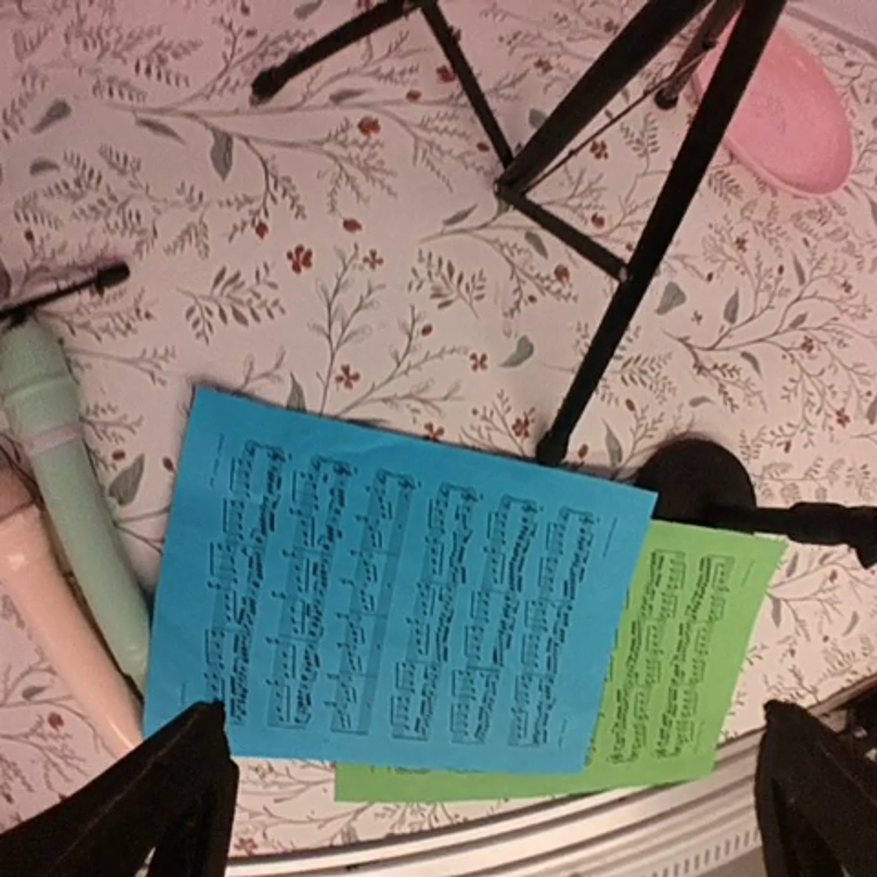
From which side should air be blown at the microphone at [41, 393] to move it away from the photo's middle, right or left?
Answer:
Right.
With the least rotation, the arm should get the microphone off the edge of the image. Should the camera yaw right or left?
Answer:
Right.
